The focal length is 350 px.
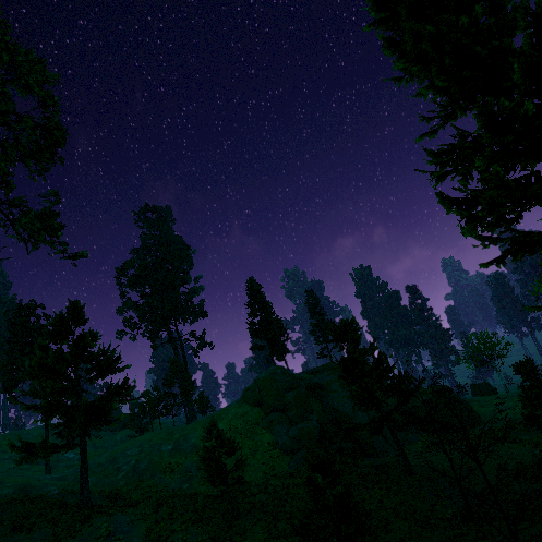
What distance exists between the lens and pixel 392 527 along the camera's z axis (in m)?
15.9

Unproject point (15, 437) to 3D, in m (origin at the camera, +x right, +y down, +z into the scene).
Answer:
(-46.84, 31.31, 66.27)

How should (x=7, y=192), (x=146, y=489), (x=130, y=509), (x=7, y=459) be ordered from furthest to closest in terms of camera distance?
1. (x=7, y=459)
2. (x=7, y=192)
3. (x=146, y=489)
4. (x=130, y=509)

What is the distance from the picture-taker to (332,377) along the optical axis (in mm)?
47486

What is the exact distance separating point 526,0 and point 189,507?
29.7 metres

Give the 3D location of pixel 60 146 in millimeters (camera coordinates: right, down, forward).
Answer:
(-22121, -12925, 40613)

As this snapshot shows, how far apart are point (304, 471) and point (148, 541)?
11606mm

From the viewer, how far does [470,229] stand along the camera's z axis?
11311mm

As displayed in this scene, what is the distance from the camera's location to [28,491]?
3042cm

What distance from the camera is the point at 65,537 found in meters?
21.0

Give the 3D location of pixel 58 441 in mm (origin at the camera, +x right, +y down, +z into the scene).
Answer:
(-40198, 32867, 67574)

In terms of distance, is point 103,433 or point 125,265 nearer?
point 125,265

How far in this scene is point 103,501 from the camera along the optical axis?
27.5 meters

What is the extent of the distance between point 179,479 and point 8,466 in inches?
1439

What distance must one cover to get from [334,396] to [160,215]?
165 feet

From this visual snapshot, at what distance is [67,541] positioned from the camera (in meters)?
20.2

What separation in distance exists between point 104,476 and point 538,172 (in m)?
42.3

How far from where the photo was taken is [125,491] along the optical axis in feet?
101

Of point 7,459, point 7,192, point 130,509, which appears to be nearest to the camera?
point 130,509

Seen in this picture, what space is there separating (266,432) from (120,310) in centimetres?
4008

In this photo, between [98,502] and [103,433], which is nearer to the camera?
[98,502]

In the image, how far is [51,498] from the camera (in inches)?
1120

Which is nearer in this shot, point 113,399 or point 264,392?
point 113,399
